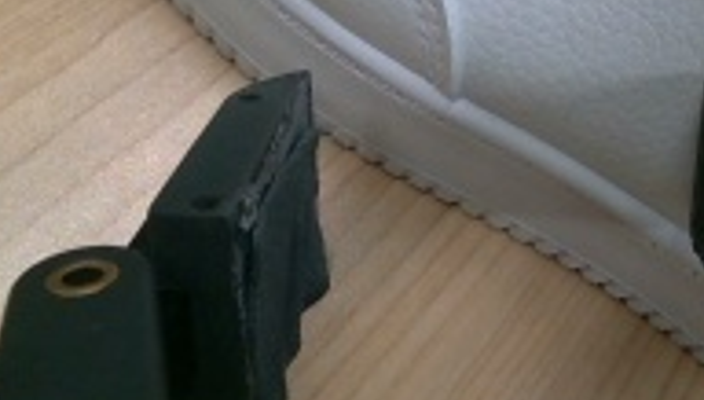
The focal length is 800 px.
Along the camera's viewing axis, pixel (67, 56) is 14 cm out.
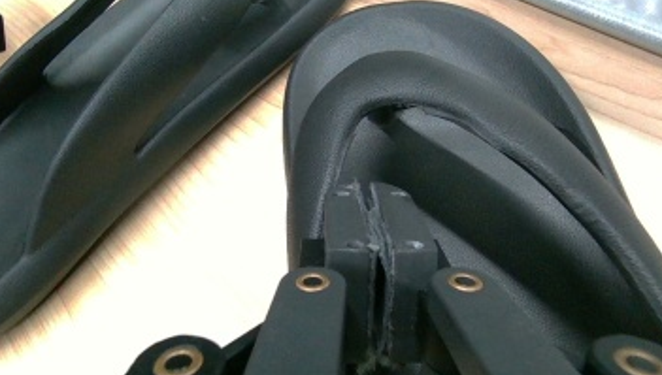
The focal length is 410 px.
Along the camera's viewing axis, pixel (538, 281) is 11 cm out.
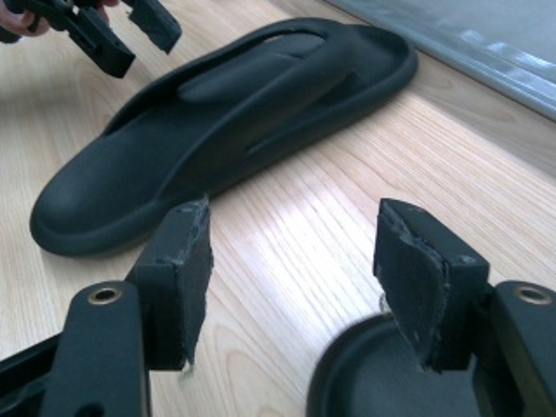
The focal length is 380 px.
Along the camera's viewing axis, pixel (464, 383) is 14 cm out.
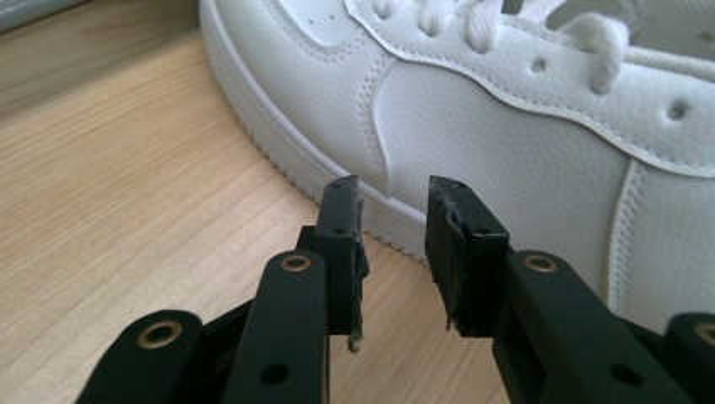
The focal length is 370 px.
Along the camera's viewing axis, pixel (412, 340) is 14 cm out.
